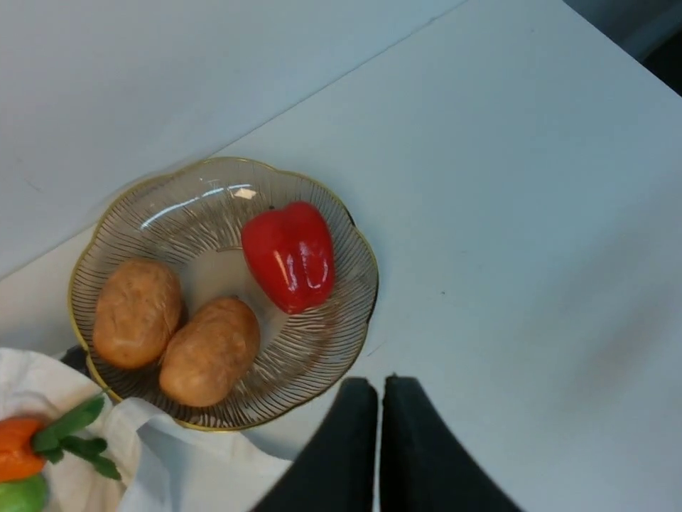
Operator: How far does the camera sit from the plate at (337, 341)?
Robot: 54.2 centimetres.
Operator: The point at (252, 131) — depth?
Robot: 66.3 centimetres.
Operator: does the point at (511, 121) sit further than 110 centimetres away from the lens
Robot: No.
Operator: Tell me how far into the scene the point at (501, 454) sits, measured from the camera.
Robot: 53.1 centimetres.
Operator: please estimate depth for the point at (366, 169)
Robot: 65.8 centimetres.
Operator: Based on this photo, what's the distance between the point at (366, 169) and the point at (501, 306)?
Robot: 19.4 centimetres.
